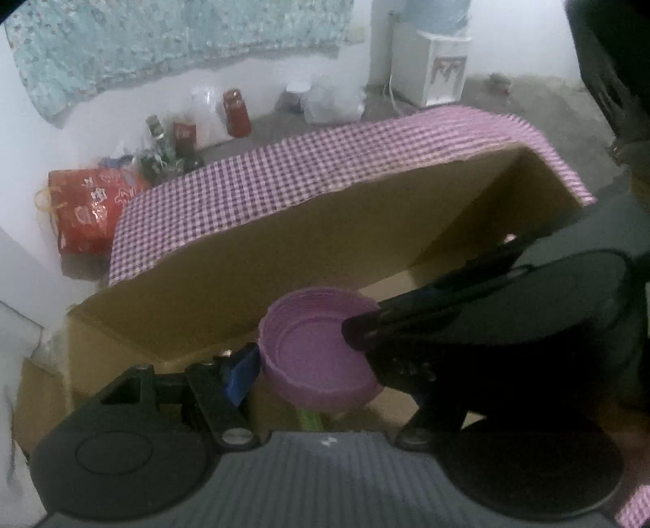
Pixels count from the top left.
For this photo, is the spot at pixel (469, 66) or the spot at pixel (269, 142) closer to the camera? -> The spot at pixel (269, 142).
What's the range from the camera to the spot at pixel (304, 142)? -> 33.6cm.
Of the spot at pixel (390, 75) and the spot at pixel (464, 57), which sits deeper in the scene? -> The spot at pixel (390, 75).
